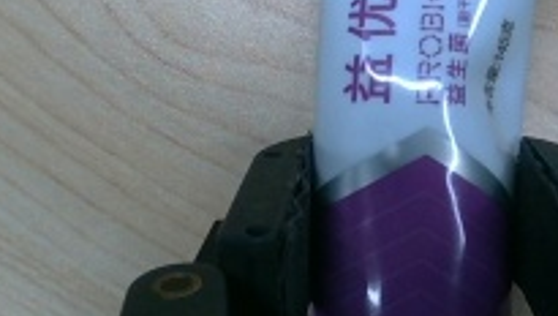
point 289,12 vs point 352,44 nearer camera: point 352,44
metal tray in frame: no
